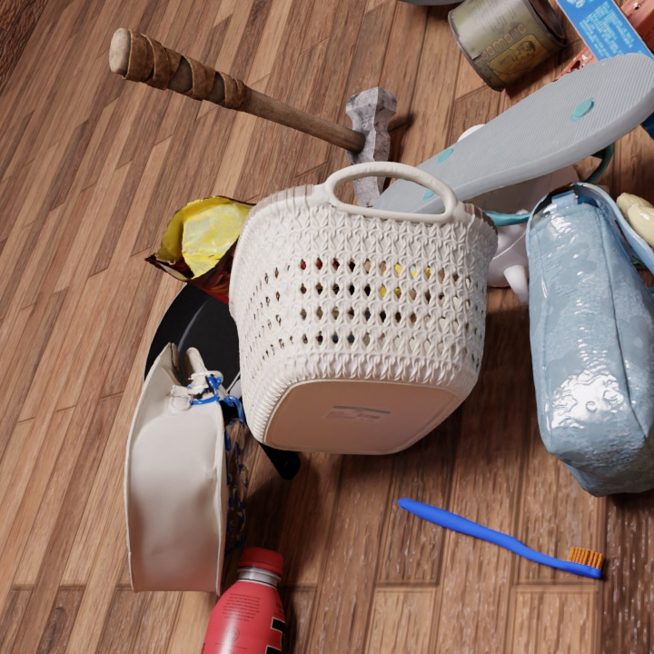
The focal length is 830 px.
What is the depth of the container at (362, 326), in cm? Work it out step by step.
Edge pixels: (366, 162), (366, 455)
Real size across the view ≈ 21.9 cm
Size in pixels = 455 - 162 = 293 px
Depth = focal length × real size / size in pixels = 830 × 21.9 / 293 = 62.0 cm
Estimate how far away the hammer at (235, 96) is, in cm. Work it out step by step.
Edge pixels: (114, 34), (387, 181)
Real size across the view ≈ 29.6 cm
Size in pixels = √((387 - 114)² + (181 - 34)²) = 310 px
Depth = focal length × real size / size in pixels = 830 × 29.6 / 310 = 79.3 cm
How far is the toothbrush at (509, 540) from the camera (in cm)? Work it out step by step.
Edge pixels: (398, 505), (601, 564)
Real size across the view ≈ 14.7 cm
Size in pixels = √((601 - 398)² + (564 - 505)²) = 211 px
Depth = focal length × real size / size in pixels = 830 × 14.7 / 211 = 57.8 cm
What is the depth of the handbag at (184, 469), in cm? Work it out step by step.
Edge pixels: (192, 347), (187, 592)
Real size across the view ≈ 21.1 cm
Size in pixels = √((192 - 187)² + (592 - 347)²) = 245 px
Depth = focal length × real size / size in pixels = 830 × 21.1 / 245 = 71.5 cm
